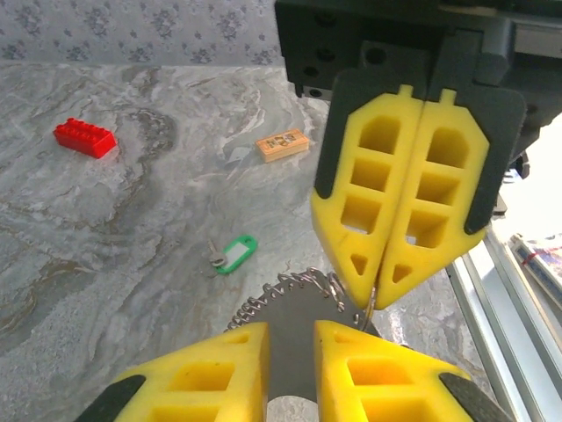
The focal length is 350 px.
**Robot, how far forward along the gripper's axis is the green-tagged key from your fingertips? Report lengths in inches.**
8.4 inches

**Robot, how far forward along the gripper's axis is the red block from your fingertips? Report lengths in inches.**
12.6 inches

**Side offset from my fingertips to the red block? Report lengths in inches.**
left by 9.1 inches

**distance left right from fingers to the green-tagged key? Report lengths in inches.**
left by 1.7 inches

